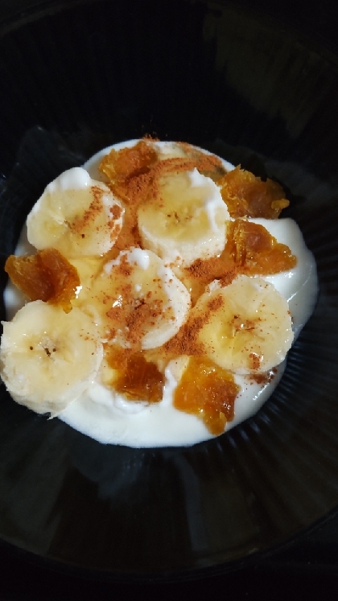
the banana slice @ (138,300) width across = 3.0 cm
the banana slice @ (138,300) depth = 22.2 cm
